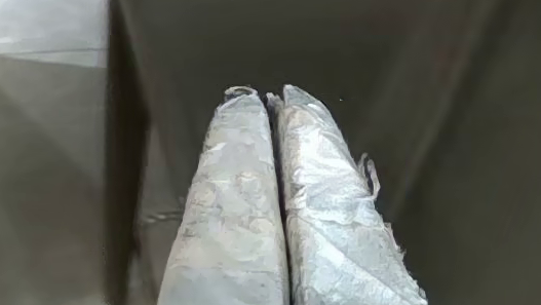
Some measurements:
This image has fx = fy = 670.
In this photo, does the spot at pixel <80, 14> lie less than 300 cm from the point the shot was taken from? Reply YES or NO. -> YES.
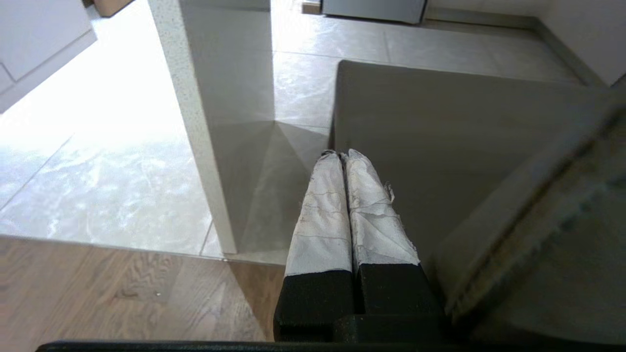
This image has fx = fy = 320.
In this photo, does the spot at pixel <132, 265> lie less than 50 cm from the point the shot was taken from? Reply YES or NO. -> NO.
